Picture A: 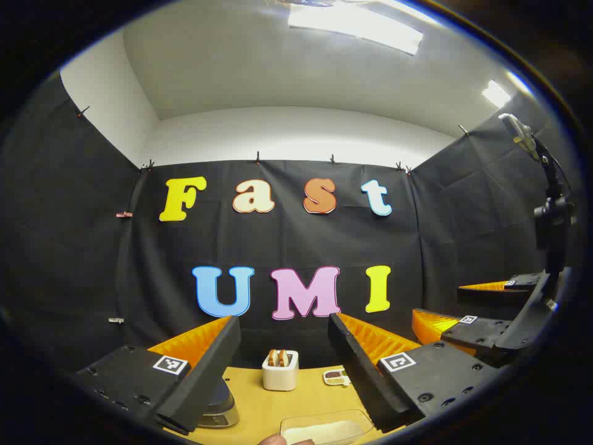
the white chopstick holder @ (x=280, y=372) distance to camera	0.5 m
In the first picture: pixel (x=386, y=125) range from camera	2.1 m
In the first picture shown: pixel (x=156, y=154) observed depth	1.8 m
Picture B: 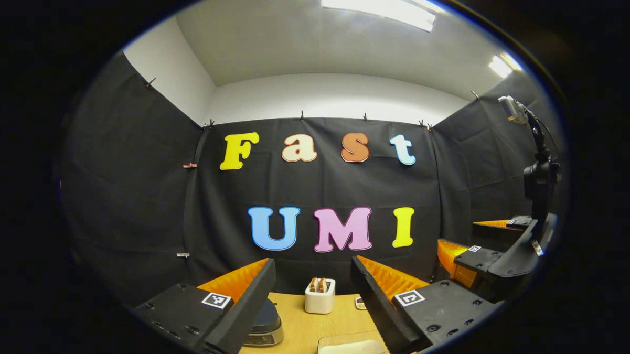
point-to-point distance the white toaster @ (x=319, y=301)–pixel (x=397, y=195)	0.8 m
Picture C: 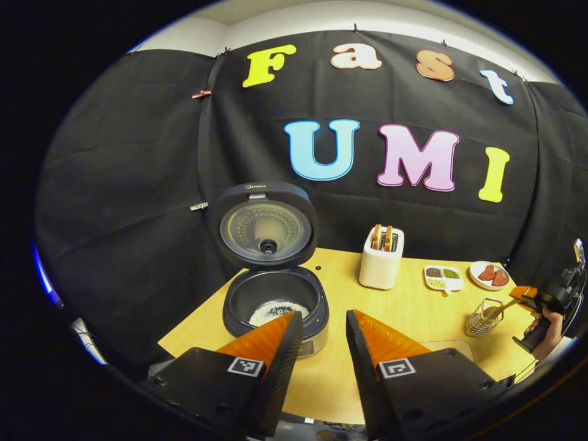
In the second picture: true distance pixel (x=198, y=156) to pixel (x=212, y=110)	1.4 m
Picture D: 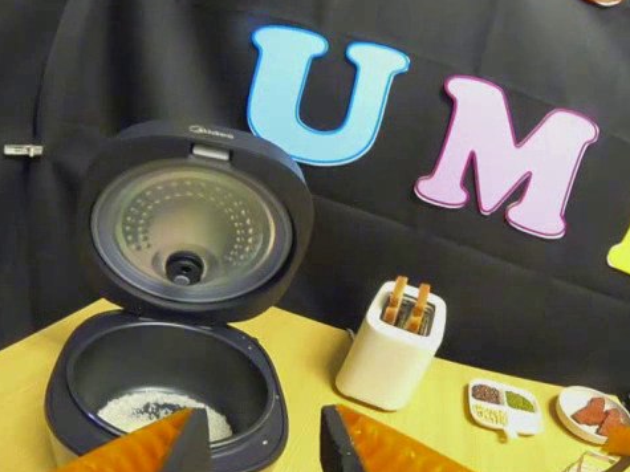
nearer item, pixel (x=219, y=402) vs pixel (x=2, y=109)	pixel (x=219, y=402)
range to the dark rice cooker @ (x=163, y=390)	0.5 m
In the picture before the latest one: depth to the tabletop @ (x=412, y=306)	0.5 m
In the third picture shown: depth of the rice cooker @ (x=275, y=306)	0.5 m
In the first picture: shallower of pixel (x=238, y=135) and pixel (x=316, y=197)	pixel (x=316, y=197)
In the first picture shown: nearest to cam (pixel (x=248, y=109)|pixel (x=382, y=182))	pixel (x=382, y=182)
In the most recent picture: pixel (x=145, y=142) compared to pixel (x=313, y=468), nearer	pixel (x=145, y=142)
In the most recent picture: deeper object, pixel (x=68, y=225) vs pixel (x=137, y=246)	pixel (x=68, y=225)
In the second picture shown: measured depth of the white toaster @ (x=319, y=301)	0.5 m
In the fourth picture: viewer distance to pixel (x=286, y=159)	0.4 m
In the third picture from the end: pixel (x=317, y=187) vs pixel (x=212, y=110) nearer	pixel (x=317, y=187)
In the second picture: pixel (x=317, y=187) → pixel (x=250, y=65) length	2.5 m
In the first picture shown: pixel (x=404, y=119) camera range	2.3 m
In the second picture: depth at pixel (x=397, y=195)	1.0 m
